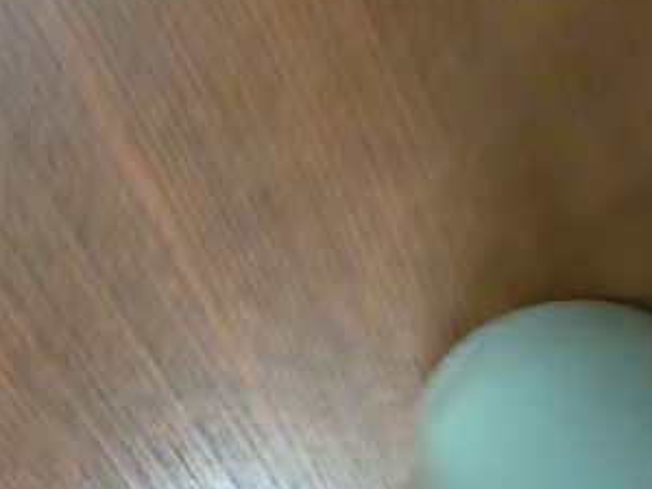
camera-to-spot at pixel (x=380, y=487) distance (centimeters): 14.5
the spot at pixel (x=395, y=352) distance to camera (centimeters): 13.5
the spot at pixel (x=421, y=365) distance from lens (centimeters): 13.6
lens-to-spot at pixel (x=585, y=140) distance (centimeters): 12.1
